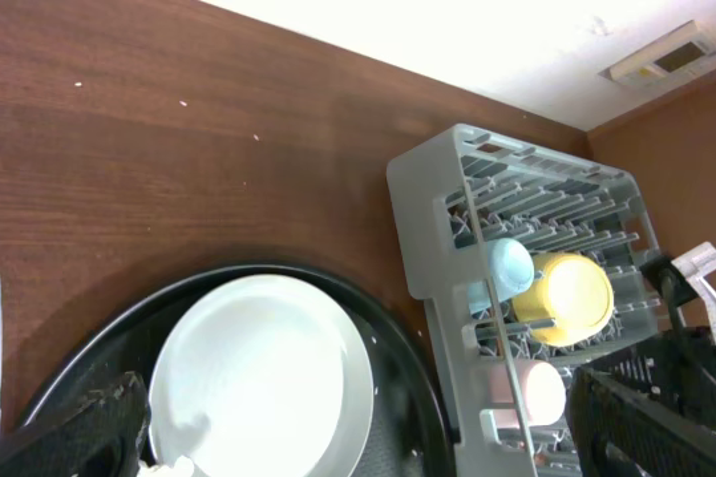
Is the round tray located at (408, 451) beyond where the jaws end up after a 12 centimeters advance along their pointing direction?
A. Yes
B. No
A
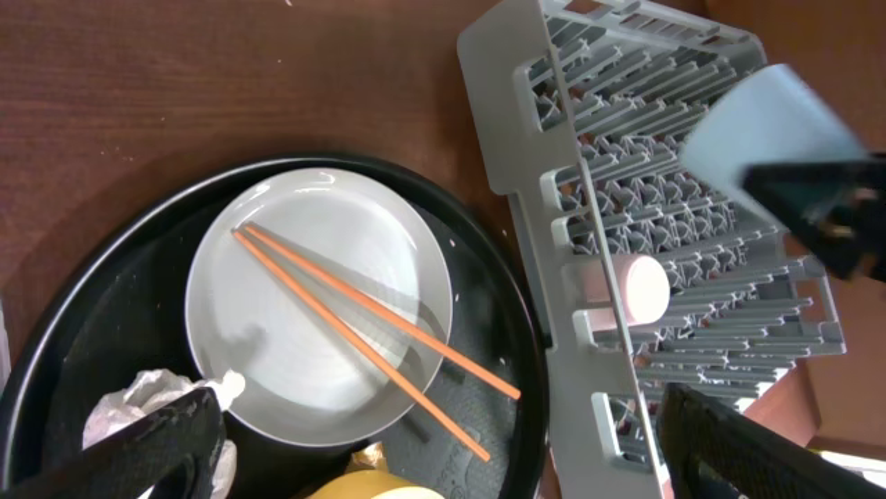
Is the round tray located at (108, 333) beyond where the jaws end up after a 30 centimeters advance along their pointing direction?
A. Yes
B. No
B
